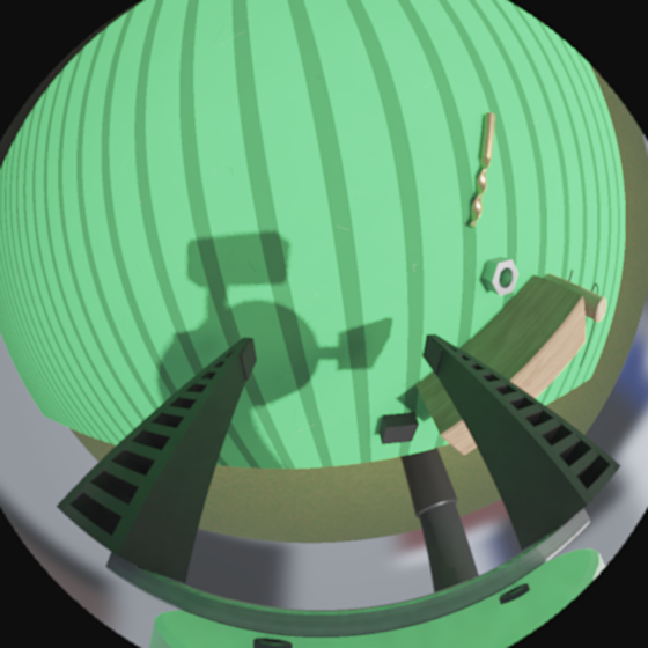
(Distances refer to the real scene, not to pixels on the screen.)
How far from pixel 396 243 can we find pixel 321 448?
21.0 cm

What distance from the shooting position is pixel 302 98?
0.318 ft

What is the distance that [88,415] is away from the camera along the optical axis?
0.237 meters

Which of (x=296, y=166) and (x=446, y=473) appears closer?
(x=296, y=166)

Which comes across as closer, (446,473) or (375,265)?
(375,265)

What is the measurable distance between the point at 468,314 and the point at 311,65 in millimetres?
219

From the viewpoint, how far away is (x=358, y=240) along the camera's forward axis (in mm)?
138

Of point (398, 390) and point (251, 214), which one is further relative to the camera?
point (398, 390)

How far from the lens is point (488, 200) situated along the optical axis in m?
0.122

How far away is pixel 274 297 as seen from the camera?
15.4 centimetres

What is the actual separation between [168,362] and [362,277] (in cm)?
18.5

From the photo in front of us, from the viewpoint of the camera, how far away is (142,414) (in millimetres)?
214

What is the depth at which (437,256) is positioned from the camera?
0.142 metres

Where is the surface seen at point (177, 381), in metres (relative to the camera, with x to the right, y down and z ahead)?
(-0.141, 0.055, 0.187)

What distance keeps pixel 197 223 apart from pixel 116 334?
0.151 metres

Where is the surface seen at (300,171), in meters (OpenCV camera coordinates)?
(-0.015, -0.093, 0.120)

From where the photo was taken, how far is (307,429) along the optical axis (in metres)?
0.210

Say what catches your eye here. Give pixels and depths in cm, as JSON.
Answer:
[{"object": "block", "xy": [398, 428], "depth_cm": 18.8}, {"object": "cylinder", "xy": [582, 292], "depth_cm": 9.9}, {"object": "nut", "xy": [506, 278], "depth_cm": 14.1}]
